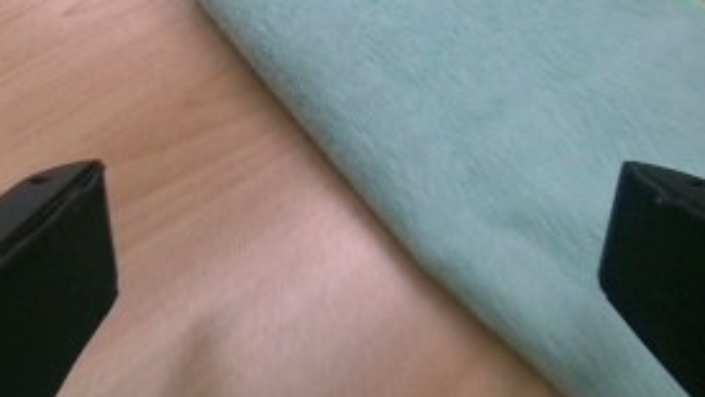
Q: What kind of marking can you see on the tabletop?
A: wood grain
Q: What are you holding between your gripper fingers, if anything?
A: Your gripper isn't holding anything; its fingers are wide open.
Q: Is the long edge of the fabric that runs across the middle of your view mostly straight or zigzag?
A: mostly straight
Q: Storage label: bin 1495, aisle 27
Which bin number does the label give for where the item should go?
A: bin 1495
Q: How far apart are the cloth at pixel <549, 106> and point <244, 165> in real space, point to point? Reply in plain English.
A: Roughly 8.4 centimetres.
